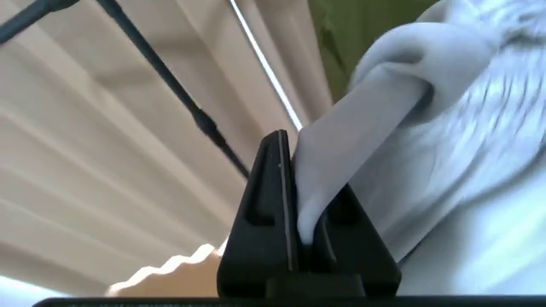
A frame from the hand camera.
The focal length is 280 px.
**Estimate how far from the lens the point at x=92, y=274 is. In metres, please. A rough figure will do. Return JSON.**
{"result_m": 1.39}

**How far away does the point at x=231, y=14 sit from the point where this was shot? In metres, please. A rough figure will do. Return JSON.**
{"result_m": 0.63}

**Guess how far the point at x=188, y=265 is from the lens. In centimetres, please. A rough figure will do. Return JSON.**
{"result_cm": 142}

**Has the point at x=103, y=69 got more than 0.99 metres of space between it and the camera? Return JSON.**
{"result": false}

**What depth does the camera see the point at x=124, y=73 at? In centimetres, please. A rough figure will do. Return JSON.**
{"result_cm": 69}

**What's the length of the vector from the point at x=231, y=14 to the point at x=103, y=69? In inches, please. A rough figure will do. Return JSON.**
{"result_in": 13}

